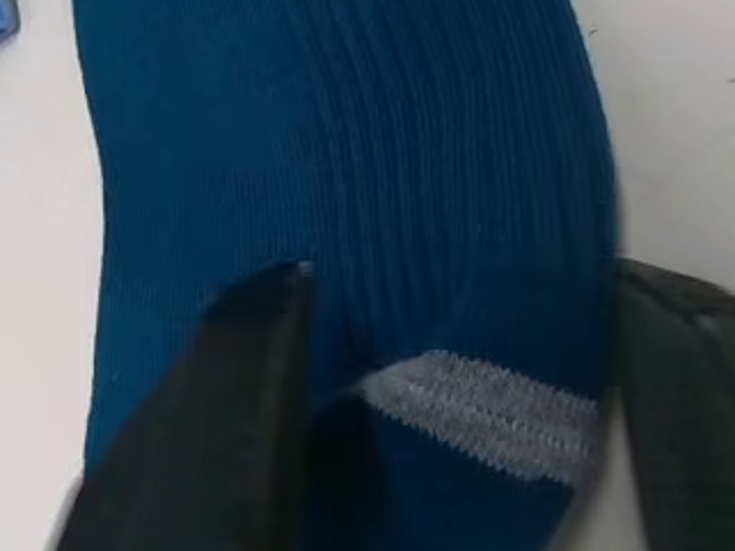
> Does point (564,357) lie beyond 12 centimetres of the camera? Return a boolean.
false
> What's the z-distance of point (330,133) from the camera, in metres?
Around 0.110 metres.
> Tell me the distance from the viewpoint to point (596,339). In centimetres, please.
Roughly 9.1 centimetres.
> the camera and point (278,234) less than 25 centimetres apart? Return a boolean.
true
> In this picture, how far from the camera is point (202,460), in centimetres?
About 6.5 centimetres from the camera.
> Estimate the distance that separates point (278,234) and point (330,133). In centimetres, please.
The distance is about 1.4 centimetres.
